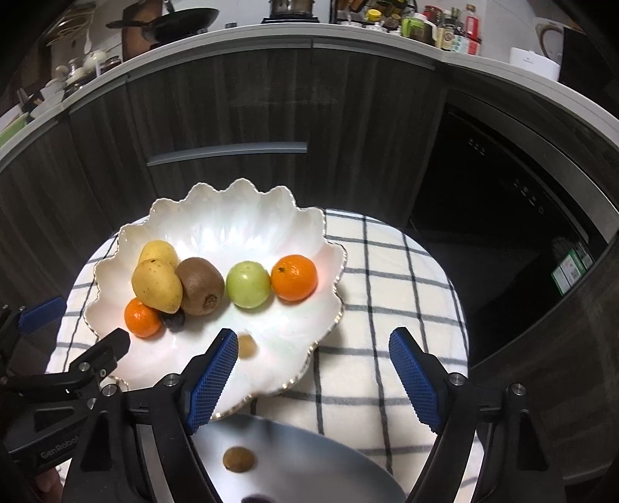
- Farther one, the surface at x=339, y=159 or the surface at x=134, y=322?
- the surface at x=339, y=159
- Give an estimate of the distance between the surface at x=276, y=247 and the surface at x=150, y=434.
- 26.4 cm
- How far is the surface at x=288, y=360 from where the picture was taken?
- 18.8 cm
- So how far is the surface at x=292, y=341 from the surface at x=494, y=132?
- 57.8 cm
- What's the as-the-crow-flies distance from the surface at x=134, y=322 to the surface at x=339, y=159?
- 72.9 cm
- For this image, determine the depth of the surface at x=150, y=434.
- 14.4 cm
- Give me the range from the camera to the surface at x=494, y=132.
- 35.3 cm
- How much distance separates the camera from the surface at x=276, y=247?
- 29.8 cm
